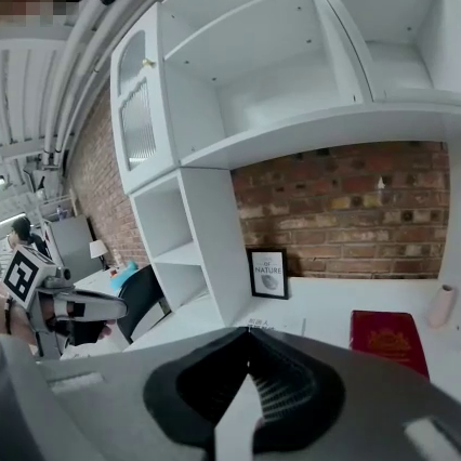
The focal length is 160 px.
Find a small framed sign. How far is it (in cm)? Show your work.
Location: (266, 263)
Opposite edges: (266, 249), (268, 297)
Span in pixels = √((268 − 266)² + (297 − 249)²) = 48 px
Physical span ≈ 19.4 cm
Depth = focal length × physical span ÷ span in pixels = 160 × 19.4 ÷ 48 = 64.7 cm
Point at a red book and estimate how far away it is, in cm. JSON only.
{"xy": [384, 334], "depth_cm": 30.5}
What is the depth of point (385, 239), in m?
0.46
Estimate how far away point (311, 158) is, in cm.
47.7
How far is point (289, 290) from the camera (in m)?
0.61
